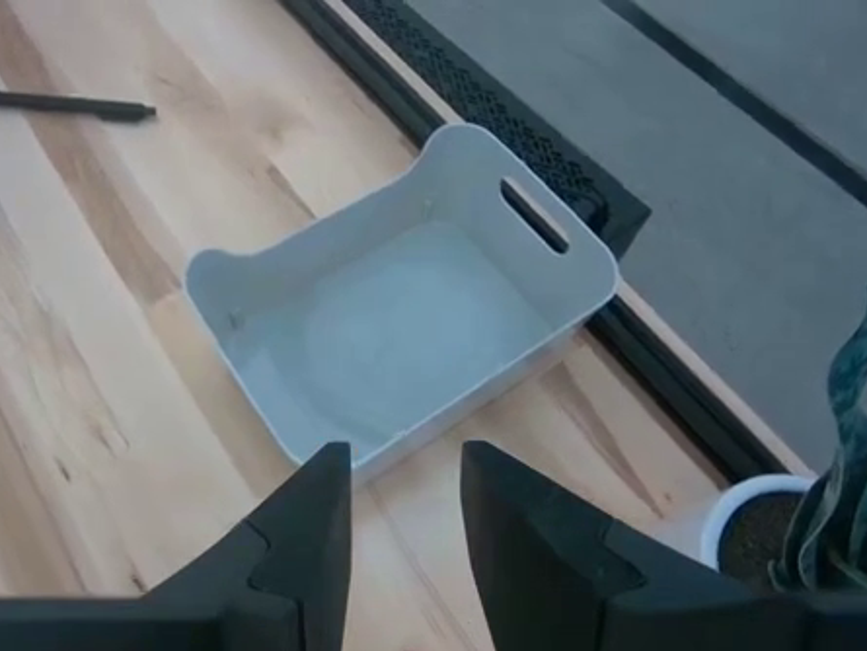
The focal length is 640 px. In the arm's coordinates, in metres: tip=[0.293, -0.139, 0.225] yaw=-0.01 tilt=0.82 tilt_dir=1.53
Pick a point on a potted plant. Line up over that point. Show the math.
Potted plant: pixel (860, 529)
Spot straight below the gripper: (349, 599)
Gap right in the image ≈ 0.169 m
Gap up in the image ≈ 0.011 m
Image right, in the arm's axes = (cos(yaw), sin(yaw)) = (cos(-0.01), sin(-0.01)) = (1.000, -0.010)
Image up, in the arm's axes = (-sin(yaw), cos(yaw)) = (0.010, 1.000)
Move = gap right × image right + gap up × image up = 0.169 × (1.000, -0.010) + 0.011 × (0.010, 1.000) = (0.169, 0.009) m
Target = tip + move = (0.293, -0.139) + (0.169, 0.009) = (0.462, -0.130) m
Length of the move = √(0.169² + 0.009²) = 0.169 m
Already lined up (within 0.02 m)? 0.169 ≥ 0.02, so no
